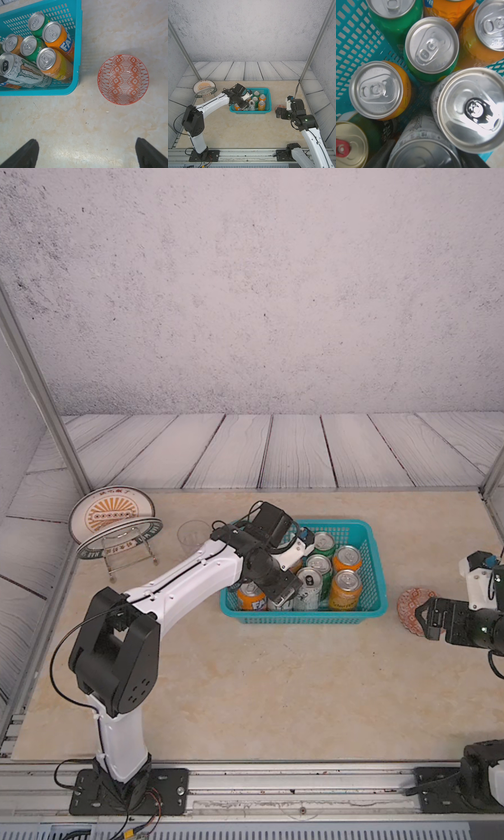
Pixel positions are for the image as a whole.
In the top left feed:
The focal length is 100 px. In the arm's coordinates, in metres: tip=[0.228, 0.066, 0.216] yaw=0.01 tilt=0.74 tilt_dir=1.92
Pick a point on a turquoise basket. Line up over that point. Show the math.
Turquoise basket: pixel (77, 47)
Where the gripper would land: (109, 118)
Offset right in the picture ~ -0.056 m
Offset up in the picture ~ 0.151 m
Picture right, in the arm's axes = (cos(yaw), sin(yaw)) = (cos(0.01), sin(0.01)) = (1.000, 0.010)
Picture up, in the arm's axes = (-sin(yaw), cos(yaw)) = (-0.010, 1.000)
Move = offset right * picture right + offset up * picture up = -0.056 * (1.000, 0.010) + 0.151 * (-0.010, 1.000) = (-0.058, 0.150) m
Target = tip + move = (0.228, 0.066) + (-0.058, 0.150) = (0.170, 0.216) m
Distance to move = sqrt((-0.058)**2 + 0.150**2) = 0.161 m
Lined up before moving (within 0.02 m)? 0.161 >= 0.02, so no
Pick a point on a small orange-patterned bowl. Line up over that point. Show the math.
Small orange-patterned bowl: pixel (122, 79)
Where the gripper would land: (109, 118)
Offset right in the picture ~ 0.040 m
Offset up in the picture ~ 0.097 m
Picture right, in the arm's axes = (cos(yaw), sin(yaw)) = (cos(0.01), sin(0.01)) = (1.000, 0.010)
Picture up, in the arm's axes = (-sin(yaw), cos(yaw)) = (-0.010, 1.000)
Move = offset right * picture right + offset up * picture up = 0.040 * (1.000, 0.010) + 0.097 * (-0.010, 1.000) = (0.039, 0.097) m
Target = tip + move = (0.228, 0.066) + (0.039, 0.097) = (0.267, 0.163) m
Distance to move = sqrt(0.039**2 + 0.097**2) = 0.105 m
Lined up before moving (within 0.02 m)? 0.105 >= 0.02, so no
